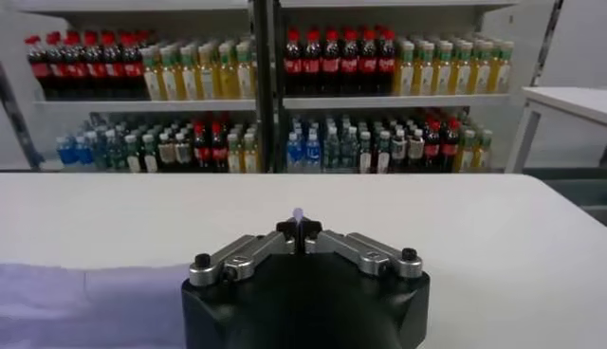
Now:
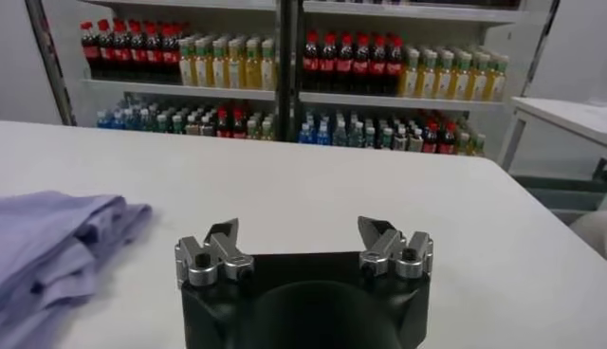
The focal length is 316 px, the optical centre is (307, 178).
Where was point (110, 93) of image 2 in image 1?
[69, 115]
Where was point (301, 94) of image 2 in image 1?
[284, 100]
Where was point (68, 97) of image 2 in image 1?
[21, 123]
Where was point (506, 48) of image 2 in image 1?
[509, 33]
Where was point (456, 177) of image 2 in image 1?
[502, 212]
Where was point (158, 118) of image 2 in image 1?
[127, 139]
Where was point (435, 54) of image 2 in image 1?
[432, 45]
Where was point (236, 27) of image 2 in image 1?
[207, 31]
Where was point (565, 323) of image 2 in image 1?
out of view
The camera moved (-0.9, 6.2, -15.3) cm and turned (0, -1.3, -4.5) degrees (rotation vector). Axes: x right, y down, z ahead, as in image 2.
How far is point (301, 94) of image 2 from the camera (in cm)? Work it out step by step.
Match in image 1: (284, 100)
Lens distortion: small
Without the rotation = (284, 100) rotated by (0, 1.3, 4.5) degrees = (297, 99)
Shift in y = 99 - 94 = 5 px, too small to triangulate
Depth by eye ≈ 135.7 cm
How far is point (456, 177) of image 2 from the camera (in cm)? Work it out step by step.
Match in image 1: (502, 212)
Lens distortion: small
Without the rotation = (502, 212) rotated by (0, 1.3, 4.5) degrees = (509, 228)
Shift in x = 509 - 456 = 53 px
Pixels from centre = 509 - 307 = 202 px
Depth = (focal length * move right - pixels from centre * move ahead) / shift = (316 * (-0.9) - 202 * (-15.3)) / 53 = (-284.4 - (-3090.6)) / 53 = 2806.2 / 53 = 52.9 cm
